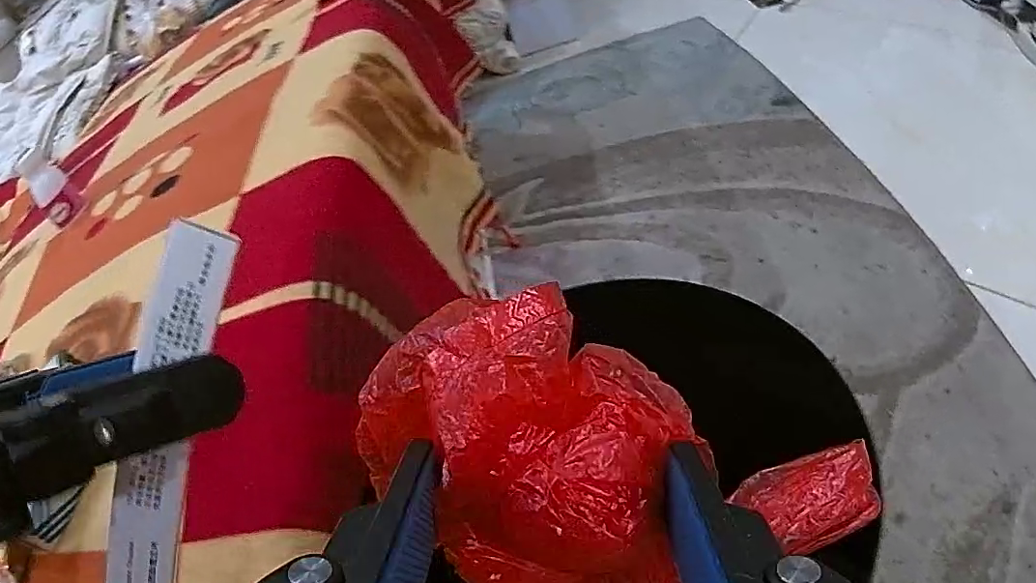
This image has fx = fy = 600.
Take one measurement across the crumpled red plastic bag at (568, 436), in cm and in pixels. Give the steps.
Actual size ≈ 5.8 cm
Endpoints: (444, 553), (645, 365)
Size in pixels = √((645 - 444)² + (553 - 365)²) = 275 px
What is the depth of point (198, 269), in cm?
13.4
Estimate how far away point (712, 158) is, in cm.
100.4
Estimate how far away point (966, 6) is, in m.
1.13
